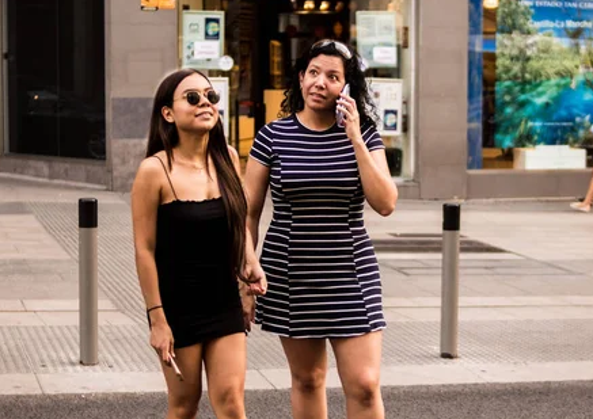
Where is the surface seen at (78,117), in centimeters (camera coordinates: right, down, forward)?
(-306, -129, 2024)

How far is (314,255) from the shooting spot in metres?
5.75

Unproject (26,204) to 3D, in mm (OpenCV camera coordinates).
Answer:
(-3343, -68, 17836)

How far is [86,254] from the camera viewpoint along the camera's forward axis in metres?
8.92

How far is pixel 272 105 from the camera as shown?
69.5 ft

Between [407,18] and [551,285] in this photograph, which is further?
[407,18]

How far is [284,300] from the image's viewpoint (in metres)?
5.80

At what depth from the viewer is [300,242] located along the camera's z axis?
5.76 m

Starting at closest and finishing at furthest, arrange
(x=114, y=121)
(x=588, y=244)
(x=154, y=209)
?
(x=154, y=209), (x=588, y=244), (x=114, y=121)

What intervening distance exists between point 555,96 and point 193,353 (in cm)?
1622

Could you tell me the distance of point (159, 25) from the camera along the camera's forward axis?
19231 mm

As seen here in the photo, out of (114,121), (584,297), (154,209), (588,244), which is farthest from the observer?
(114,121)

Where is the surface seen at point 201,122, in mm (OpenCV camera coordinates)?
(-353, -322, 5362)

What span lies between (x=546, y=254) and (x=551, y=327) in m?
4.20

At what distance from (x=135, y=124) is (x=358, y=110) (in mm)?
13588

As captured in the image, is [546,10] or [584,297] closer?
[584,297]

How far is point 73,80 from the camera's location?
20.3 metres

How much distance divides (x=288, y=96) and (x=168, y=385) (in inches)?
54.5

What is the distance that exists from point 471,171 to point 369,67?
2.04 m

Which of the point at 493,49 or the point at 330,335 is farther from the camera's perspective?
the point at 493,49

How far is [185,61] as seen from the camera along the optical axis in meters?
19.7

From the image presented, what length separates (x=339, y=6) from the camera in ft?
68.7

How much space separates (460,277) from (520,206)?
23.2 feet
